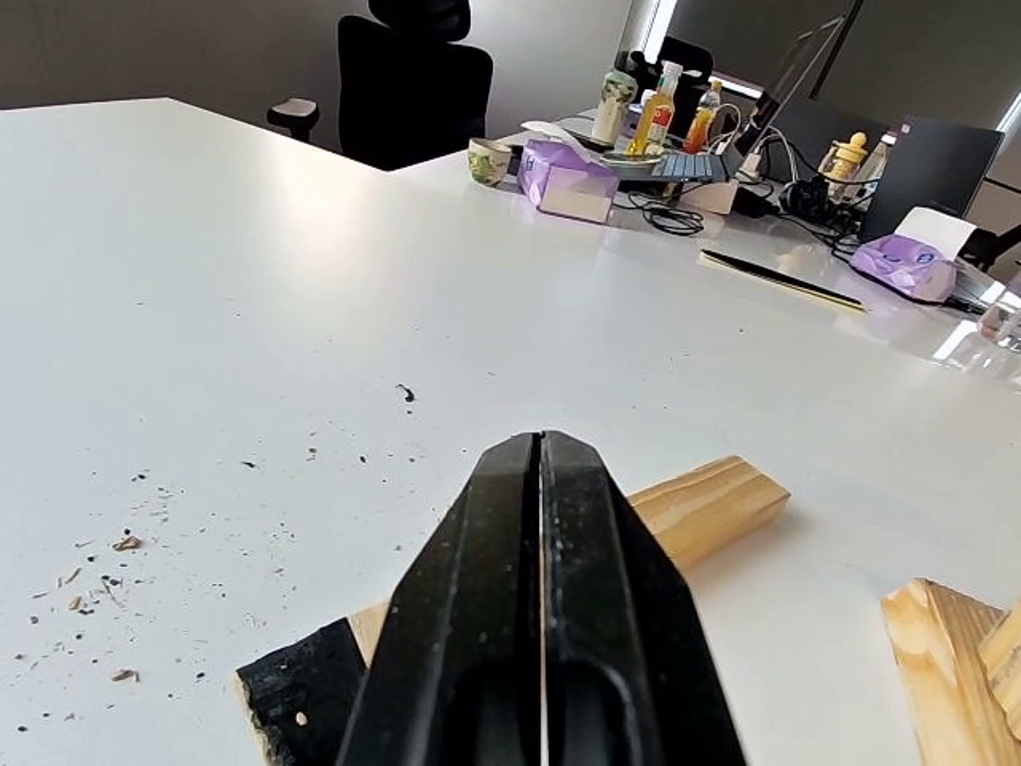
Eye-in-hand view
> What's the camera depth reading for the purple tissue box? No need to be exact. Use a full sentence.
The distance between the camera and the purple tissue box comes out to 58 cm.
> Compute the norm of the vector from the pale cup near (490, 160) to the black office chair near (407, 72). No need to be exact. Use a full sentence.
Taking depth into account, the pale cup and the black office chair are 116 cm apart.
> Planning a pinch grasp on the pale cup: how wide is it? No need to be exact. Use a full sentence.
A gripper closing on the pale cup needs an opening of about 5 cm.
> Can you tell how far the pale cup is from the camera? No need to be exact. Use a full sentence.
The pale cup is at a depth of 60 cm.
> Guess how far the black office chair is from the lens. No need to be exact. Use a full sentence.
In this image, the depth of the black office chair is roughly 146 cm.
> How much does the purple tissue box measure along its longest side? No need to be exact. Use a full sentence.
Physically, the purple tissue box is about 13 cm in length.
